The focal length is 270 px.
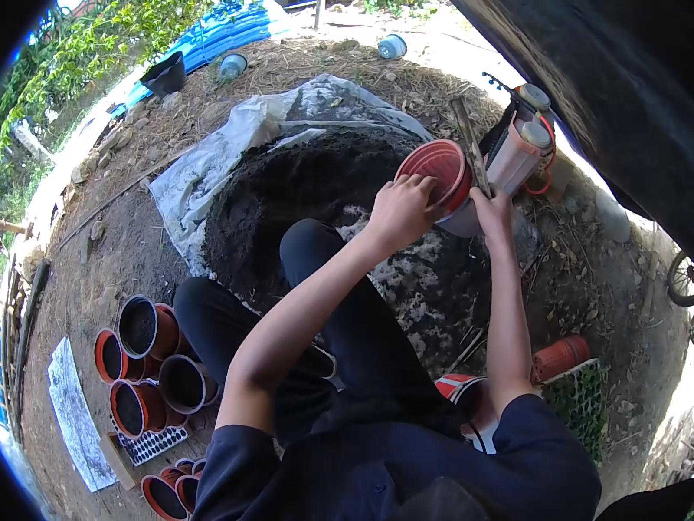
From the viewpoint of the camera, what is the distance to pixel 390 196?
15.14 inches

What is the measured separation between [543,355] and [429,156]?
0.830 m

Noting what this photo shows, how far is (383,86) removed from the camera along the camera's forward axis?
1.288 meters

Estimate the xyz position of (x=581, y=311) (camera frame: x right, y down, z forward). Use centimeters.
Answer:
(110.9, 23.7, 89.1)

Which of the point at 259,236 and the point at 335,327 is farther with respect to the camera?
the point at 259,236

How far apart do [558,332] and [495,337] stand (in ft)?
2.831

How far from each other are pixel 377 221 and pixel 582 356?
3.312 ft

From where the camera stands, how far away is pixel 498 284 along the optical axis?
0.402m

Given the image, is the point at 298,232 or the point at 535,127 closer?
the point at 298,232

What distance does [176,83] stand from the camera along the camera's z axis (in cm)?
129.5

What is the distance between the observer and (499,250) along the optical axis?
39.0 cm

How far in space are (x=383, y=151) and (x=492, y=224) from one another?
85.3 centimetres

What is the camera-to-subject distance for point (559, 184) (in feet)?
3.143

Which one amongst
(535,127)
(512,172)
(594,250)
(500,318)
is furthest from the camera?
(594,250)

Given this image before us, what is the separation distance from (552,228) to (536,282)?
298 millimetres

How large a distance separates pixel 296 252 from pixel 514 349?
0.414m

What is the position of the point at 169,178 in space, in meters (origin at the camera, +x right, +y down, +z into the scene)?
(-0.928, -0.423, 1.120)

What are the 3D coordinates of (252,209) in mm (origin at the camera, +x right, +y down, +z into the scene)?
(-342, -182, 909)

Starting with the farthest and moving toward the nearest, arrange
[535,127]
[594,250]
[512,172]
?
[594,250] > [512,172] > [535,127]

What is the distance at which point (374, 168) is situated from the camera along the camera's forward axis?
1.062 metres

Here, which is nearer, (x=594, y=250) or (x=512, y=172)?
(x=512, y=172)

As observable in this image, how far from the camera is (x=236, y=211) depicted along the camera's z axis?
916mm

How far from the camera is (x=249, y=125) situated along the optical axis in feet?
3.626
